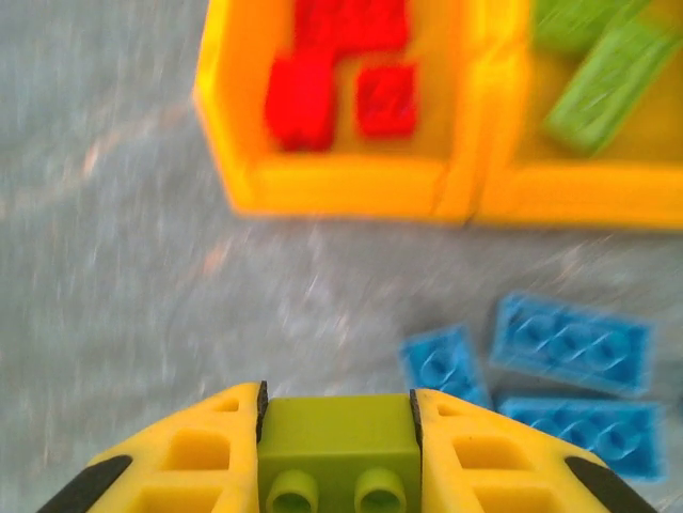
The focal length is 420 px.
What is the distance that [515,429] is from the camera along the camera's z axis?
0.071 meters

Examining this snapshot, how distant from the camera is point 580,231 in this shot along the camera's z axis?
217 millimetres

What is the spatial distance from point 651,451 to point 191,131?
29.3 centimetres

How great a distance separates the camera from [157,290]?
0.251 m

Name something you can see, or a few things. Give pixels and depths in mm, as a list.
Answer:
- lime green lego (339, 454): 67 mm

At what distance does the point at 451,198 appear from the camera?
191 millimetres

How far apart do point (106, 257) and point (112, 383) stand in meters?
0.077

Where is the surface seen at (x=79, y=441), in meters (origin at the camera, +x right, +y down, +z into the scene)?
(-0.158, 0.112, 0.244)

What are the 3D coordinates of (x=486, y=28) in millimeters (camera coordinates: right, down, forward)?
(53, -85, 157)

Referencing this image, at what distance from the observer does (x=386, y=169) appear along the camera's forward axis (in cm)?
19.2

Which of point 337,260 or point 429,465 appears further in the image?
point 337,260

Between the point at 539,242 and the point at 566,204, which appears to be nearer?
the point at 566,204

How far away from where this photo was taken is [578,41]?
21.9cm

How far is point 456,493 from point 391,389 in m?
0.171

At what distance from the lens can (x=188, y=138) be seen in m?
0.263

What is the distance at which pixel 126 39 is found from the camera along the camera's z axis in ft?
0.925

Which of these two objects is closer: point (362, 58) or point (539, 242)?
point (539, 242)

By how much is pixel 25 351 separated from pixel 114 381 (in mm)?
66
